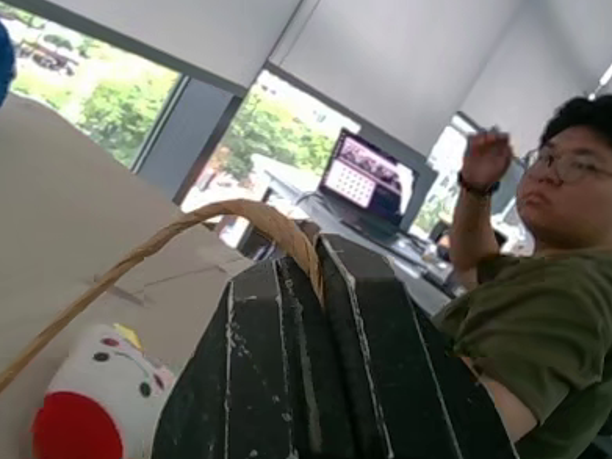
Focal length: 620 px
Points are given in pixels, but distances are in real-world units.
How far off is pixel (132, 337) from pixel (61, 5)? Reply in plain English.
The 3D distance between pixel (61, 5) and pixel (132, 337) comes to 0.665 m.
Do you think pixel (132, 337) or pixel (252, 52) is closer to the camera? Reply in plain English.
When pixel (132, 337) and pixel (252, 52) are compared by distance to the camera, the closer is pixel (132, 337).
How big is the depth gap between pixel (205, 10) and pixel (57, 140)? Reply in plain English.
The distance from the camera to pixel (205, 10) exceeds that to pixel (57, 140) by 0.327 m.
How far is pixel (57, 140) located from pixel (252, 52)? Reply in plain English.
The distance separating pixel (57, 140) and pixel (252, 52) is roughly 0.647 m.
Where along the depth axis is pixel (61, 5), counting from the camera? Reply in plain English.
From the lens, pixel (61, 5) is about 0.863 m away.
